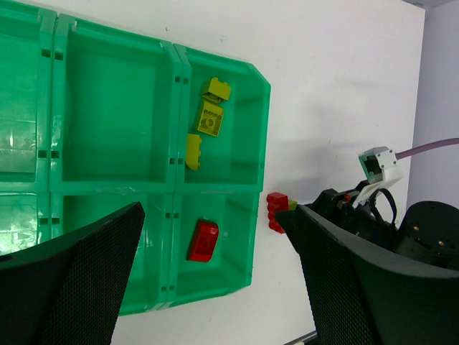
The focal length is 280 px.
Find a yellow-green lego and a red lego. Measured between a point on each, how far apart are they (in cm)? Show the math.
Yellow-green lego: at (216, 91), depth ≈ 37.5 cm
Red lego: at (201, 249), depth ≈ 41.0 cm
Offset across the image ≈ 22.1 cm
Depth offset = 41.0 − 37.5 = 3.5 cm
Straight-line distance = √(offset across the image² + depth offset²) = √(22.1² + 3.5²) = 22.4 cm
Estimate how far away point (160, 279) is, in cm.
32.7
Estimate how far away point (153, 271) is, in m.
0.350
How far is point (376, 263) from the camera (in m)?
0.075
